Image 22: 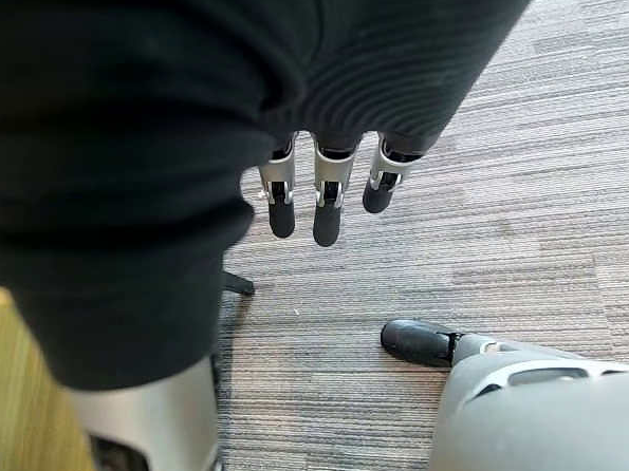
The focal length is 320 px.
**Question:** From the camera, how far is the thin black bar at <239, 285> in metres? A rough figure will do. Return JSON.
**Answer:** {"answer_m": 0.55}

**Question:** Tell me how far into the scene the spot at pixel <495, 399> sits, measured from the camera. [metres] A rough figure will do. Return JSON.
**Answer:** {"answer_m": 0.13}

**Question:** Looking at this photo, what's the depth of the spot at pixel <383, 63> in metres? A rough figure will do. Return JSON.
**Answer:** {"answer_m": 0.06}

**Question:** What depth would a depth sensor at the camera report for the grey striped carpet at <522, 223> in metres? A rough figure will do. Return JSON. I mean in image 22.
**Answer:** {"answer_m": 0.52}

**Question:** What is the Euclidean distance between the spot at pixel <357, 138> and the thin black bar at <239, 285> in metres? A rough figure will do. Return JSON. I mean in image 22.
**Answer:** {"answer_m": 0.48}

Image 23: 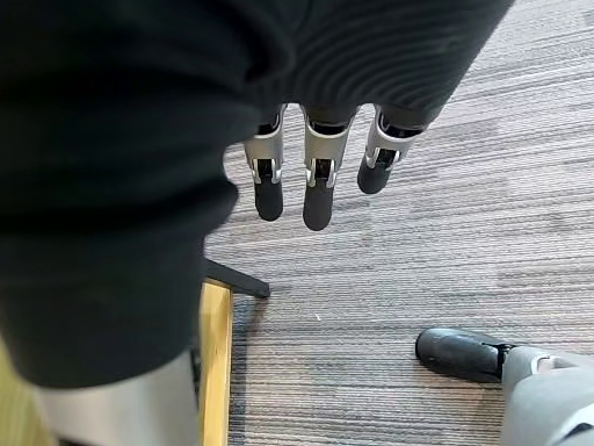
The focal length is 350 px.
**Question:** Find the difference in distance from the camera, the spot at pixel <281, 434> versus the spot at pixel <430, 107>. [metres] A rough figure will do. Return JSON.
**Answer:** {"answer_m": 0.44}

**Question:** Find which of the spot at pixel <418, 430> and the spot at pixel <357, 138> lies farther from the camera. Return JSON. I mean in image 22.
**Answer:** {"answer": "spot at pixel <418, 430>"}

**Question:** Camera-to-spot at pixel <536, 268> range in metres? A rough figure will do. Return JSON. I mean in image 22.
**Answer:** {"answer_m": 0.50}

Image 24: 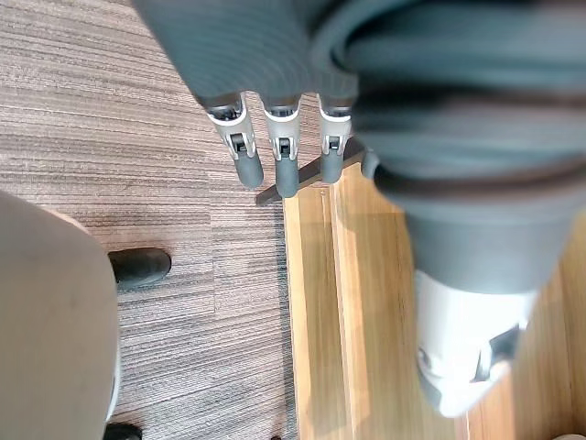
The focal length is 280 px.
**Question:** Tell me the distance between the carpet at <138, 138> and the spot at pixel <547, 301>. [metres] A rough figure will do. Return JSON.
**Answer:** {"answer_m": 0.64}

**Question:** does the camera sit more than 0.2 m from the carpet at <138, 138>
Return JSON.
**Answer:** {"answer": true}

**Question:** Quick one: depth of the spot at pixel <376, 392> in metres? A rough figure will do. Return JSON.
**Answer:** {"answer_m": 0.35}

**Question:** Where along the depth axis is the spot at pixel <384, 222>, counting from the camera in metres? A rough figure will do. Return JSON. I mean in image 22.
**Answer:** {"answer_m": 0.57}

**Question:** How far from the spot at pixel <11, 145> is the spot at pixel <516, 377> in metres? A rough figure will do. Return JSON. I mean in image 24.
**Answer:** {"answer_m": 0.72}

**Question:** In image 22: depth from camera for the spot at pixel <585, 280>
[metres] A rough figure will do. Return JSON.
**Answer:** {"answer_m": 0.48}

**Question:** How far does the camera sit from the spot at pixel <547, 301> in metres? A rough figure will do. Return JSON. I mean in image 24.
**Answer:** {"answer_m": 0.28}

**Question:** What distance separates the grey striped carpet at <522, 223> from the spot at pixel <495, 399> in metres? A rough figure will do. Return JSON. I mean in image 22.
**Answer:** {"answer_m": 0.48}

